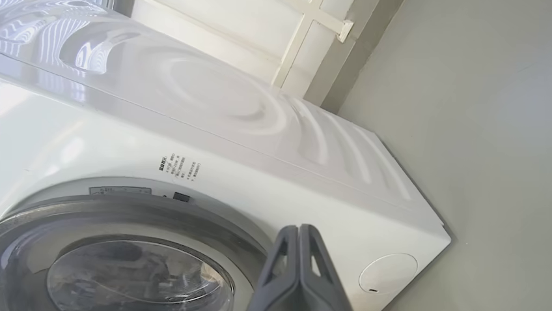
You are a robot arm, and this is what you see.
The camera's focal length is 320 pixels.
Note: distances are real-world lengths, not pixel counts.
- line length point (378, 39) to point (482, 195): 0.690 metres
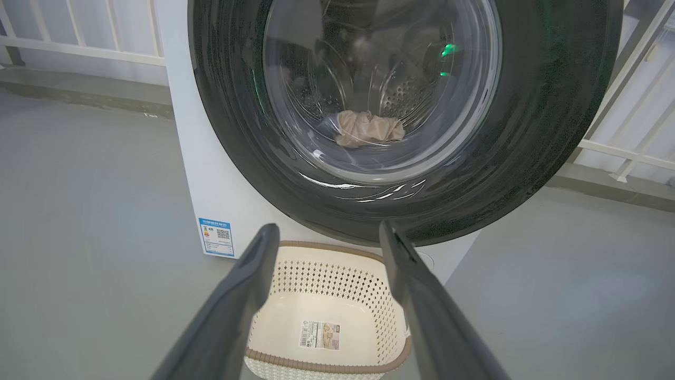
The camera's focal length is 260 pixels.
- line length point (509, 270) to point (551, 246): 0.277 metres
